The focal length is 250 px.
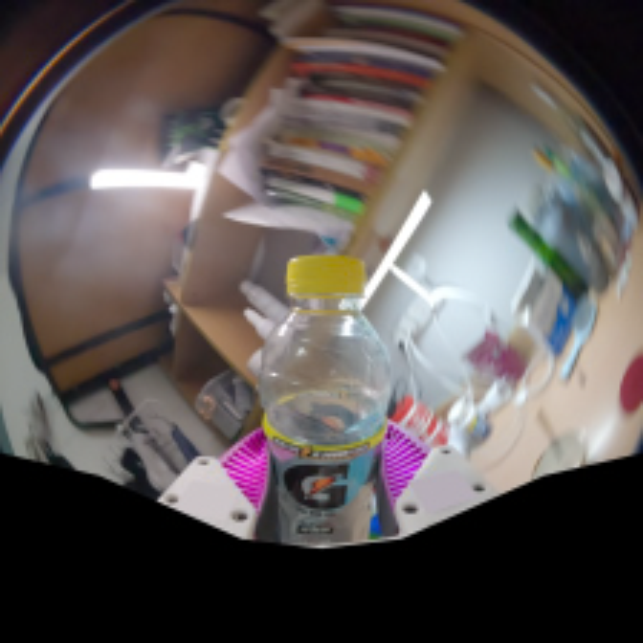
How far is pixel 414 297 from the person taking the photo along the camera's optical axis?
709 mm

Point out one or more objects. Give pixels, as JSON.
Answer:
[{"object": "yellow screw cap", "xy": [325, 277]}]

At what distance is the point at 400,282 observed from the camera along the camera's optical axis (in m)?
0.72

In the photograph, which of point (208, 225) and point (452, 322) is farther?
point (452, 322)

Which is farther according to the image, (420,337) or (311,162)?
(420,337)

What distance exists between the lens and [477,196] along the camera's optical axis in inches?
21.13

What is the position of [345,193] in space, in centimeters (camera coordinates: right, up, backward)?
(4.0, 22.1, -39.8)

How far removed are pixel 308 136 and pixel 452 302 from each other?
0.57m

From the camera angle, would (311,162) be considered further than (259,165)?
No

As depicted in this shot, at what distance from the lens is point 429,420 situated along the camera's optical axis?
571 mm

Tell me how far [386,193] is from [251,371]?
0.49 m

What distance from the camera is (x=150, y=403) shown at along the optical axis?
76.1cm

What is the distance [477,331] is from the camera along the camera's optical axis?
63.5 cm

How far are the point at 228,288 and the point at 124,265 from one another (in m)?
0.36

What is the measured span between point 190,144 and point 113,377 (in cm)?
87.1

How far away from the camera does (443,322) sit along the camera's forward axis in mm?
682

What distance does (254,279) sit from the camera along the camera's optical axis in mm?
890

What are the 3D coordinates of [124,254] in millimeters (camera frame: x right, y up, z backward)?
(-568, 189, -526)
